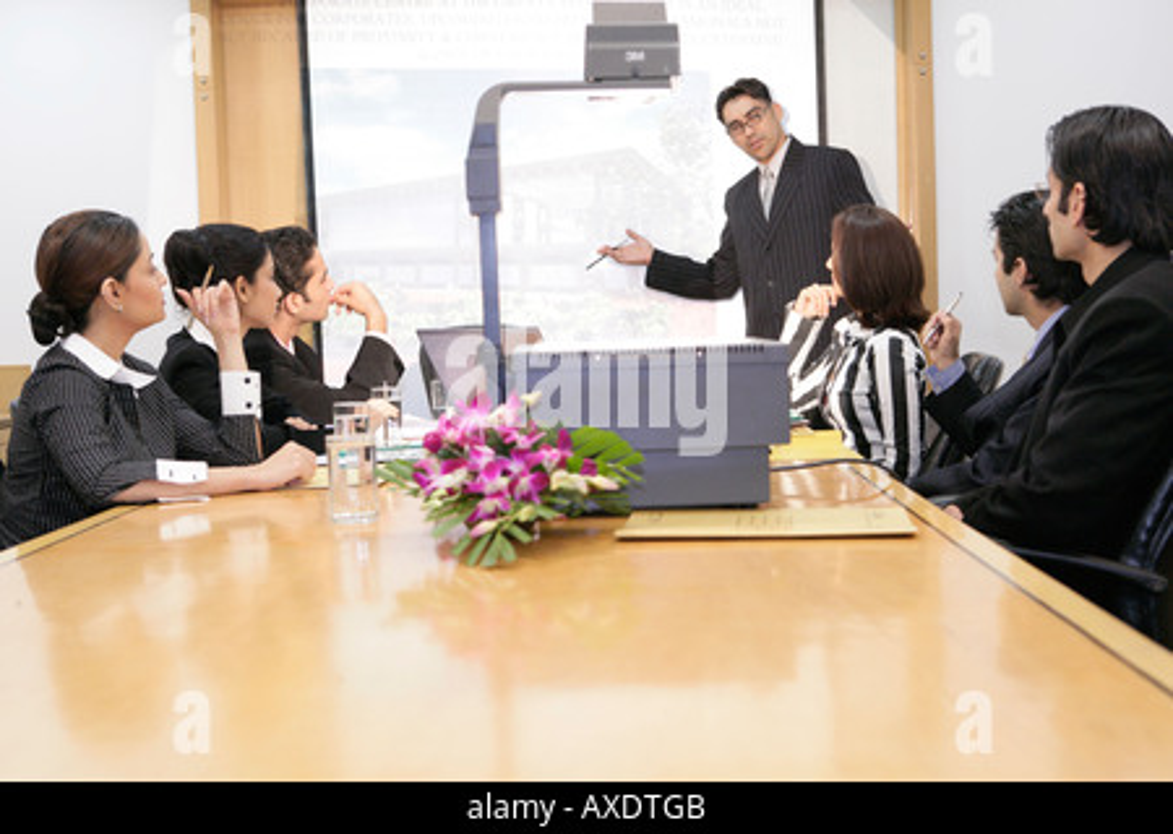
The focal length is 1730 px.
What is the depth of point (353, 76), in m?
4.494
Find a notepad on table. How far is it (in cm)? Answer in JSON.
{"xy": [770, 525], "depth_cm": 210.6}
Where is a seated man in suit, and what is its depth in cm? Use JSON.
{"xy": [1020, 392], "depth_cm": 292.2}
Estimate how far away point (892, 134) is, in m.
4.450
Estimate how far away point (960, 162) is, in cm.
439.1
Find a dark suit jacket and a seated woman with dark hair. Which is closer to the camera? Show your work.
Dark suit jacket: at (770, 241), depth ≈ 435.4 cm
Seated woman with dark hair: at (864, 342), depth ≈ 313.6 cm
Comparison: 313.6 < 435.4
Answer: seated woman with dark hair
